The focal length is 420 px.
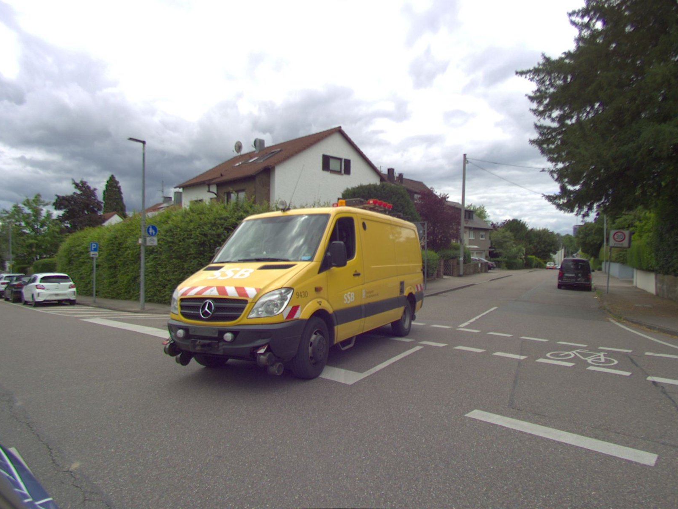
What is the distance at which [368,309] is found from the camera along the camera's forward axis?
6.67 m

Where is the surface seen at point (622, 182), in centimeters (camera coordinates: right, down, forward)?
(893, -220, 1317)

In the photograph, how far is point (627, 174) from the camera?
1361cm

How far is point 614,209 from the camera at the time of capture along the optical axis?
13293mm

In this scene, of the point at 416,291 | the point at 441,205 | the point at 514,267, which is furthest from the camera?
the point at 514,267

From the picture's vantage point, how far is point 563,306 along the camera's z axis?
53.9ft

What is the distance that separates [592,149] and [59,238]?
59.1 meters

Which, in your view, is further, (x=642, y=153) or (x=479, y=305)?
(x=479, y=305)

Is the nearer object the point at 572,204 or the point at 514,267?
the point at 572,204

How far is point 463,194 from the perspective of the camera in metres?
31.8

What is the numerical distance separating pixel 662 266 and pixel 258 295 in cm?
1984

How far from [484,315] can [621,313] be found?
4975 mm

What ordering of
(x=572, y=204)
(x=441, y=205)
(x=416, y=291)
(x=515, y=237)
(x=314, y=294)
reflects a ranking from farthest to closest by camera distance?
(x=515, y=237) → (x=441, y=205) → (x=572, y=204) → (x=416, y=291) → (x=314, y=294)

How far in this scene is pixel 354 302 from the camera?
20.3ft

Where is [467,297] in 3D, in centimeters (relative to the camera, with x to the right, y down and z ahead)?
(591, 191, 1935)

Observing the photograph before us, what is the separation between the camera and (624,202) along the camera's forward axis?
1291 cm

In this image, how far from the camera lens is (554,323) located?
11.2 m

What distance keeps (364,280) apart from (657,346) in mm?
6043

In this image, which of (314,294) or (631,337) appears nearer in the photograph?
(314,294)

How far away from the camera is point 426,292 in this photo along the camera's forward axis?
9.59 meters

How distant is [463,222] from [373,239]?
26411 mm

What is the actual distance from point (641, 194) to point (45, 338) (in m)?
17.7

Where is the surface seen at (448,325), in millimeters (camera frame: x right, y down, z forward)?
(2758, 1724, 10500)
